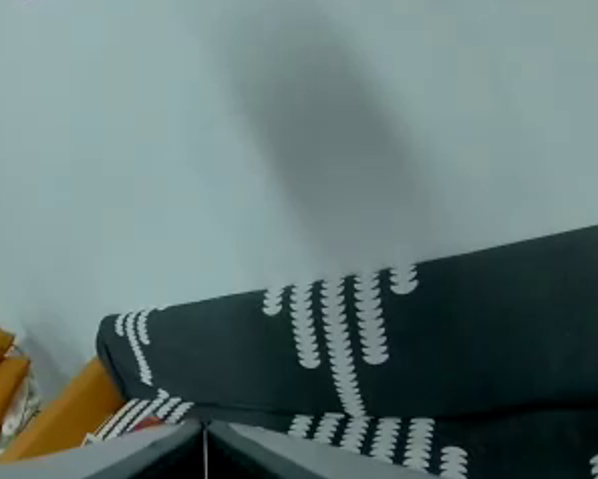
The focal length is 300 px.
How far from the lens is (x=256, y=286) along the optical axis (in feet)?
2.225

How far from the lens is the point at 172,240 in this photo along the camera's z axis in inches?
26.65

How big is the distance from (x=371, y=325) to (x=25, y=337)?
171.2 centimetres

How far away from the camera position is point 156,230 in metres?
0.673

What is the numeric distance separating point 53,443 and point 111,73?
1.137 metres

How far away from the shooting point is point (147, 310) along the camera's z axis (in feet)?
2.675

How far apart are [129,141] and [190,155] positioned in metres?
0.158

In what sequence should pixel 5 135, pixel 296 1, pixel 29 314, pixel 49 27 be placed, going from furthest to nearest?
pixel 29 314
pixel 5 135
pixel 49 27
pixel 296 1

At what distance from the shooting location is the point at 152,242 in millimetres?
693

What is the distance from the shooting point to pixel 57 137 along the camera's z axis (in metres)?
0.619

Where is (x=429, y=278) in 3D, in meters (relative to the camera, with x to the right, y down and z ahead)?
(0.226, 0.063, 0.531)

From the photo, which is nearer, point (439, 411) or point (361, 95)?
point (361, 95)

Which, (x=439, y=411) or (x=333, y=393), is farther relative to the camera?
(x=333, y=393)

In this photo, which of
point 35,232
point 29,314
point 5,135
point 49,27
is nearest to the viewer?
point 49,27

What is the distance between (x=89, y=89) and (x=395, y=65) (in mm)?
617

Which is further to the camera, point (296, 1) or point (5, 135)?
point (5, 135)

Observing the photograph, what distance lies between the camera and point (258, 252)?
636 millimetres

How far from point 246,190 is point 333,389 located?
17.62 inches

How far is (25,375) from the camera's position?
2.576ft

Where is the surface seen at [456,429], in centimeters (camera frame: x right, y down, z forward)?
(31.8, 34.3, 51.8)

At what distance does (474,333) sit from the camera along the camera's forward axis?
50.1 cm

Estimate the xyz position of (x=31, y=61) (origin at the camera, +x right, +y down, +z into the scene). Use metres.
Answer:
(-0.642, -0.496, 0.531)

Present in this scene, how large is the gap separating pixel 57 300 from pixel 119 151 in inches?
31.35
